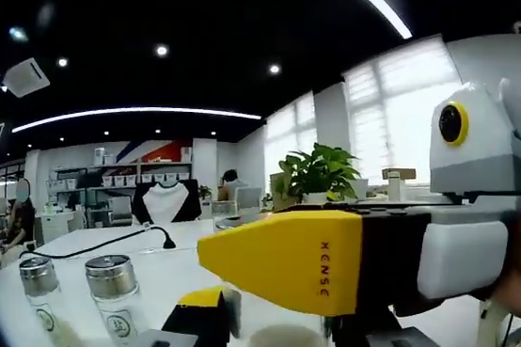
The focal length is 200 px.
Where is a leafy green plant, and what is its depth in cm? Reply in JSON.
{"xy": [324, 171], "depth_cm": 84.8}
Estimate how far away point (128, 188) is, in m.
3.678
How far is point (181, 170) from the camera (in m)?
4.439
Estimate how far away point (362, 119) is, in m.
2.305
